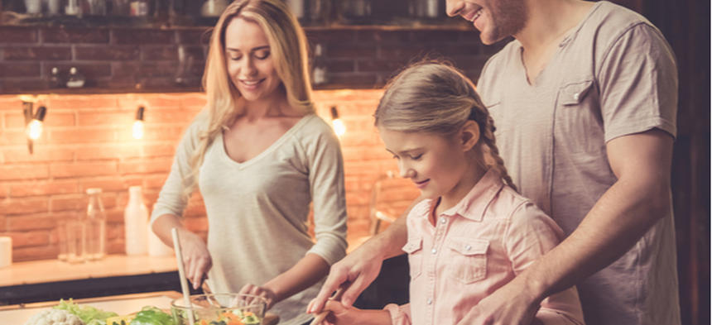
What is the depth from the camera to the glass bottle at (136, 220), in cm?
395.5
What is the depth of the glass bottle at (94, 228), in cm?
387.1
